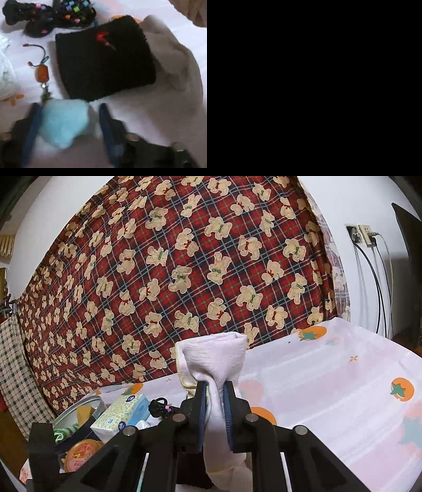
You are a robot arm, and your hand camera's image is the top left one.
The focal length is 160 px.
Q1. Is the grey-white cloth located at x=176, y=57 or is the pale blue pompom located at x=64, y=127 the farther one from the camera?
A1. The grey-white cloth, I'd say.

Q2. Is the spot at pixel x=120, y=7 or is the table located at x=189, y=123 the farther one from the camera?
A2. The spot at pixel x=120, y=7, I'd say.

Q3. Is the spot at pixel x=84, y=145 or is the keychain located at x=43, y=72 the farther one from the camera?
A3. The keychain located at x=43, y=72, I'd say.

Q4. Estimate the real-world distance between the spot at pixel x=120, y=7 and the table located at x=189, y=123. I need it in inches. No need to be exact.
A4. It comes to 9 in.

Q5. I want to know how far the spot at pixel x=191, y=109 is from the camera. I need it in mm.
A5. Around 157 mm.

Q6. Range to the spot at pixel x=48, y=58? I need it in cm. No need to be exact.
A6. Around 17 cm.

